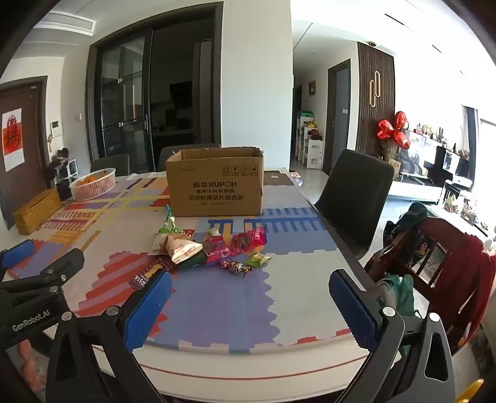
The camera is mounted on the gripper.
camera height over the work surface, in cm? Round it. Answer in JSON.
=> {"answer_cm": 24}
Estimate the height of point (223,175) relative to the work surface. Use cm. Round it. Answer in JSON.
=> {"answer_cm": 11}
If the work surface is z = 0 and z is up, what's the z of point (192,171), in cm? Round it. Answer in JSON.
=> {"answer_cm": 12}
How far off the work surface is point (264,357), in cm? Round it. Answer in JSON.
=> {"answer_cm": 0}
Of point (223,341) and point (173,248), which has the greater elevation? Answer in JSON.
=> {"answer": "point (173,248)"}
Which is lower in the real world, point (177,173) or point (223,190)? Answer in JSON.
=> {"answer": "point (223,190)"}
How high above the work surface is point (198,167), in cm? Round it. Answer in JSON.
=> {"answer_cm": 13}
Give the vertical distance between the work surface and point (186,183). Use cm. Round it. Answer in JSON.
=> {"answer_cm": 10}
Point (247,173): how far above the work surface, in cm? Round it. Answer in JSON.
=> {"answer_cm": 11}
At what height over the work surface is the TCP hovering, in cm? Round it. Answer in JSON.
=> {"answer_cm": 15}
